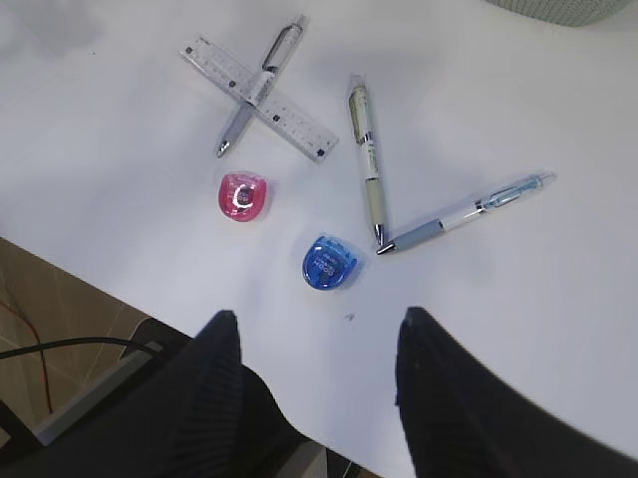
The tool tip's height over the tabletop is 278mm.
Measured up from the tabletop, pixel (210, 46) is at 18mm.
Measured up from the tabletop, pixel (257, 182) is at 15mm.
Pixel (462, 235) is 0mm above the tabletop.
